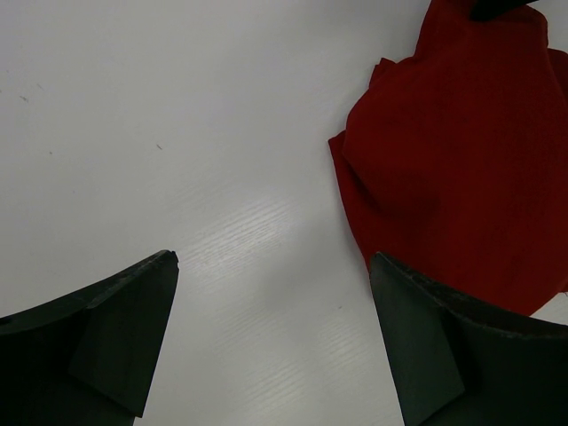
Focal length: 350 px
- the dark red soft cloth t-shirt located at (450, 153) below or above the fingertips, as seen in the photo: Above
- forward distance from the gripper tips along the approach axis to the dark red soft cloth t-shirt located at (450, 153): 146 millimeters
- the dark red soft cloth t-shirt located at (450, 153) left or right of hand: Right
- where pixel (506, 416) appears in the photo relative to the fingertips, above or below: Below
